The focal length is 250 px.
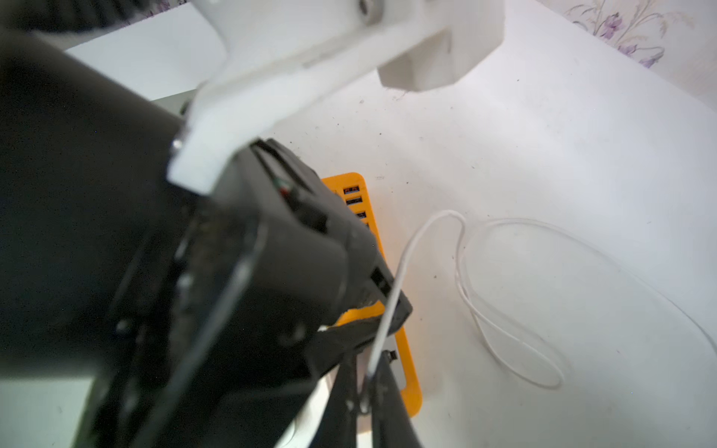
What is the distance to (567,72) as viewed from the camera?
307 mm

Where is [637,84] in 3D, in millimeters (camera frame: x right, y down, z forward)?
(342, -158, 306)

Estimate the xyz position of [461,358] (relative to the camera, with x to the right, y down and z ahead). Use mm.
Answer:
(76, 92, 184)

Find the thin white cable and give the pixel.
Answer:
(395, 294)

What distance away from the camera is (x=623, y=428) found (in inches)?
6.81

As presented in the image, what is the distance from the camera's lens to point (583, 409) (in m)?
0.18

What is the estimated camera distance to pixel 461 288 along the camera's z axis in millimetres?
203

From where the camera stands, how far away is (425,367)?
0.593ft

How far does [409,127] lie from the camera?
26.9 cm

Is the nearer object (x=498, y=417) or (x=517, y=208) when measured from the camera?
(x=498, y=417)

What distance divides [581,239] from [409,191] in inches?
6.17

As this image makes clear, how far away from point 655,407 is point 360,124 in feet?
1.04

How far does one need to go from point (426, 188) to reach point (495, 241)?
0.245 feet

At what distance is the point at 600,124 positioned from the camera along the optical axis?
0.28 metres

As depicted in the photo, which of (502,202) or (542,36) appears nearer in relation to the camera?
(502,202)

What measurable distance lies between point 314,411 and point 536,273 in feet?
0.66

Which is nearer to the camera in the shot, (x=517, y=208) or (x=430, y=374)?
(x=430, y=374)

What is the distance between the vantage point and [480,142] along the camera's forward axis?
0.859 feet
